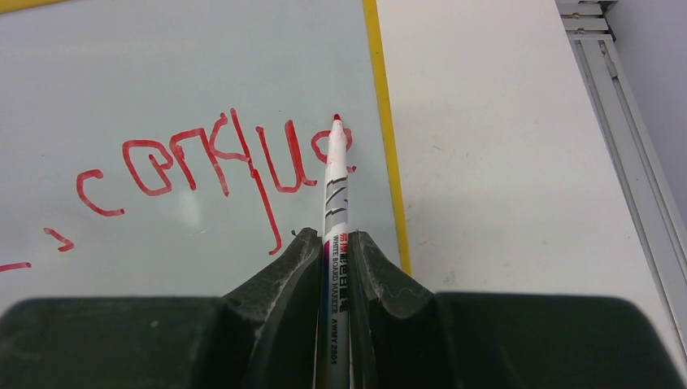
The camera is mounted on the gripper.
Give me the depth of the spot at x=424, y=146. Reply in plain English.
The depth of the spot at x=424, y=146 is 37.9 cm.

How far does the spot at x=63, y=54 lie from the point of view of this shot? Reply in plain English.
In camera coordinates, the spot at x=63, y=54 has a depth of 13.9 cm.

Given the spot at x=196, y=256 and the spot at x=338, y=255, return the one farther from the camera. Reply in plain English.
Of the spot at x=196, y=256 and the spot at x=338, y=255, the one farther from the camera is the spot at x=196, y=256.

Estimate the distance that separates the spot at x=65, y=191 and the spot at x=336, y=109. Reply in plain English.
Measured in 3D, the distance from the spot at x=65, y=191 to the spot at x=336, y=109 is 13.1 cm.

From the camera, how far is the spot at x=336, y=109? Reply in plain English.
The distance between the lens and the spot at x=336, y=109 is 17.2 cm.

Measure the spot at x=29, y=142 to the spot at x=196, y=256, straight line. Reply in plain English.
Straight-line distance, the spot at x=29, y=142 to the spot at x=196, y=256: 8.8 cm.

What's the camera depth reading for the spot at x=65, y=191? Reply in plain English.
The distance between the lens and the spot at x=65, y=191 is 16.0 cm.

Tell me the distance from the viewpoint to the spot at x=29, y=142. Reply in plain English.
The image puts the spot at x=29, y=142 at a depth of 14.9 cm.

